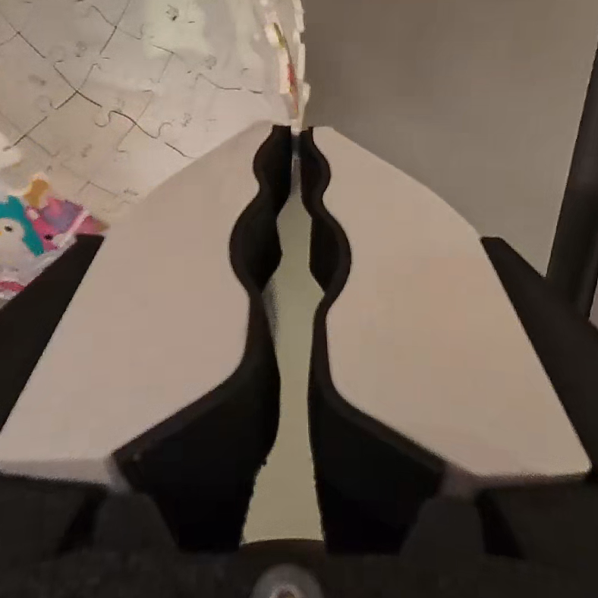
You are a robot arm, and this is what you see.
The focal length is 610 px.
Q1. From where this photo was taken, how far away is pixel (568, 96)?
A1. 24 cm.

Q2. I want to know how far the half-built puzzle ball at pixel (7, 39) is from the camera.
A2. 15 cm.

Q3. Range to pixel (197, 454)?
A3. 7 cm.

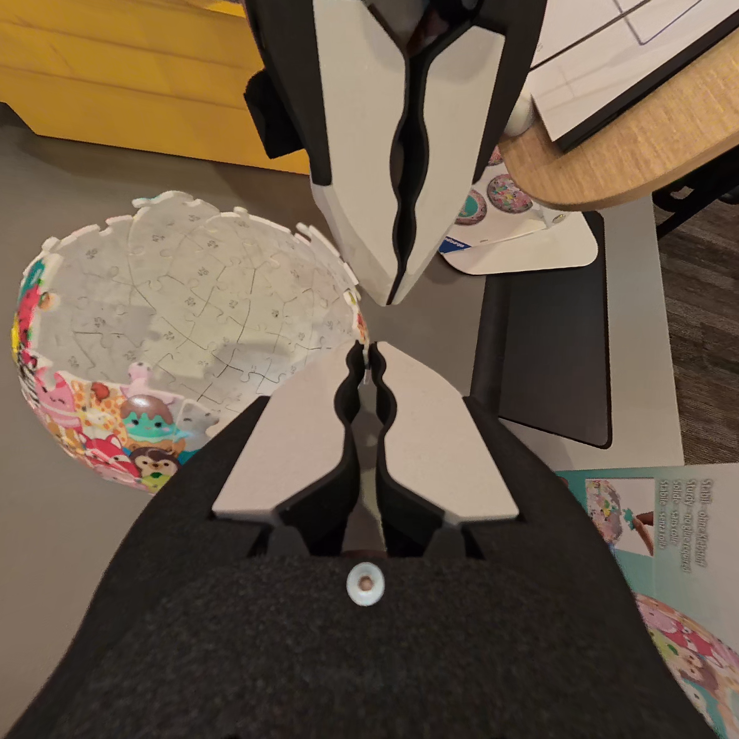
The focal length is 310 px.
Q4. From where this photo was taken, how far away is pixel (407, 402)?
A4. 9 cm.

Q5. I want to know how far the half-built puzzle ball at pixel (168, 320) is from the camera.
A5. 15 cm.

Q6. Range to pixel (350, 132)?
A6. 9 cm.

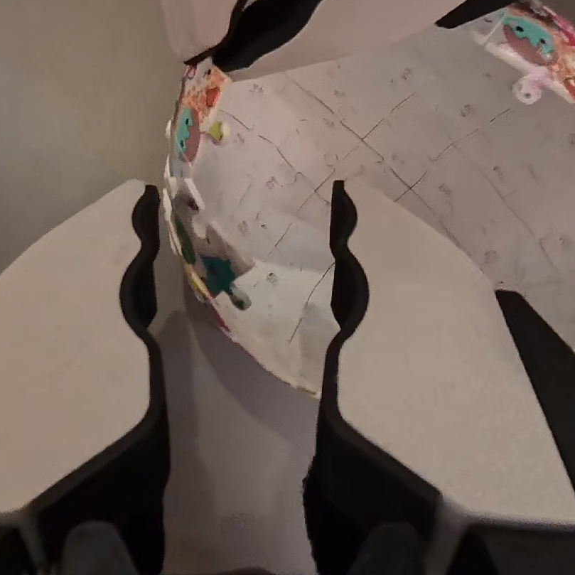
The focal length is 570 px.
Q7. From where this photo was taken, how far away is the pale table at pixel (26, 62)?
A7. 21 cm.

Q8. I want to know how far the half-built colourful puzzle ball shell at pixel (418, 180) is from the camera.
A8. 16 cm.

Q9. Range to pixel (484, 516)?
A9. 7 cm.

